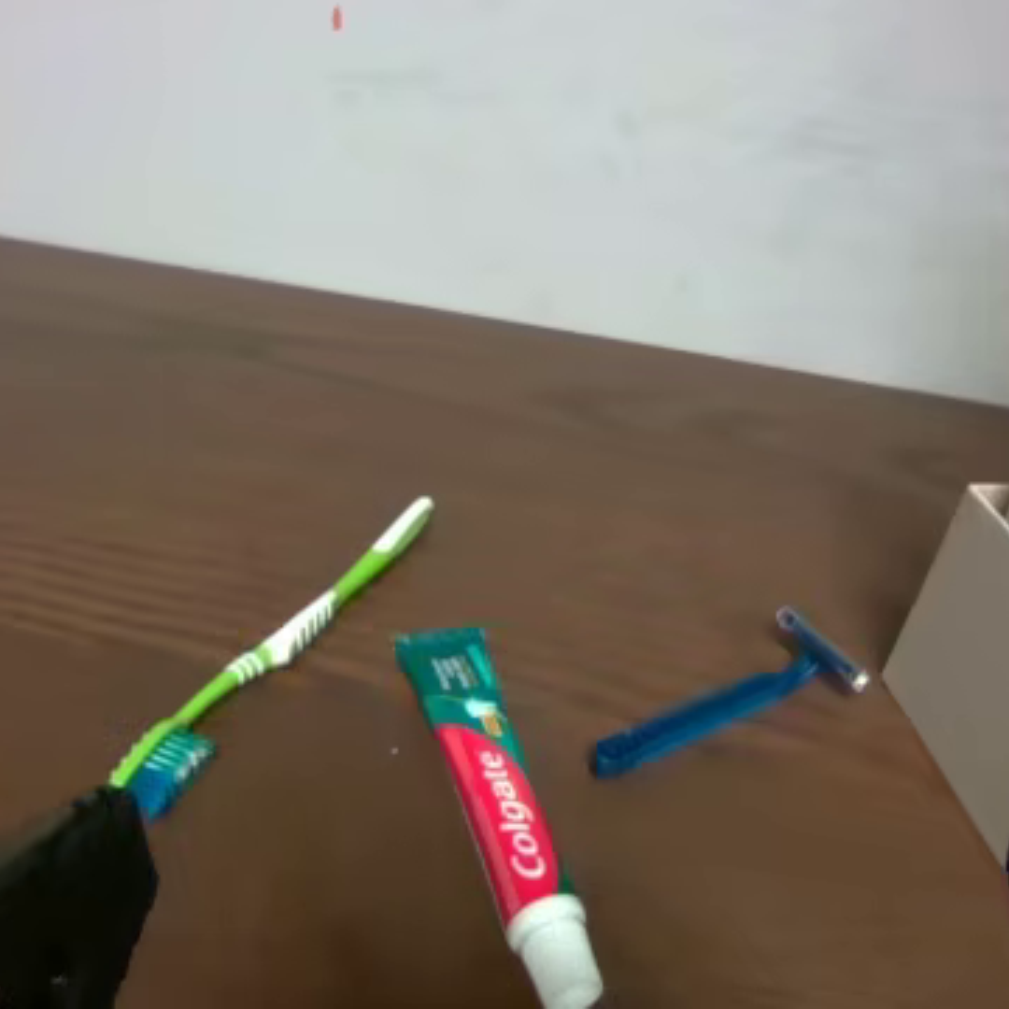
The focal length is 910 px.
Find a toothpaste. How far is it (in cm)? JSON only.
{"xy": [444, 657], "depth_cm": 32.4}
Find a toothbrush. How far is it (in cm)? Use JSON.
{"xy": [169, 755], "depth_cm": 27.8}
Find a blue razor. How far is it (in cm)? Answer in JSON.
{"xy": [735, 702], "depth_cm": 33.4}
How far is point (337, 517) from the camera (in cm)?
40.4
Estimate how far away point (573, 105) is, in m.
0.530
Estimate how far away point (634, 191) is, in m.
0.555
